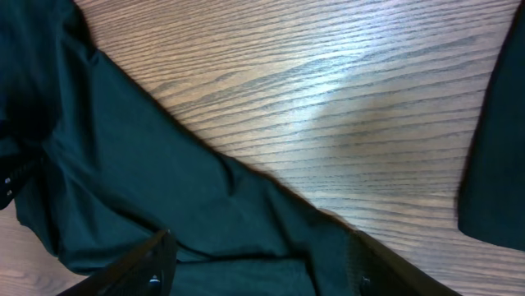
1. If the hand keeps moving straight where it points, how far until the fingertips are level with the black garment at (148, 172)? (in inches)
7.9
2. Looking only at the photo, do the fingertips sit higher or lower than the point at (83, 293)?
higher
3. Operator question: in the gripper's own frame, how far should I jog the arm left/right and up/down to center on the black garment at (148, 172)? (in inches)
5.3 left and 3.4 down
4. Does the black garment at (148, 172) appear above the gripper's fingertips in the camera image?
yes
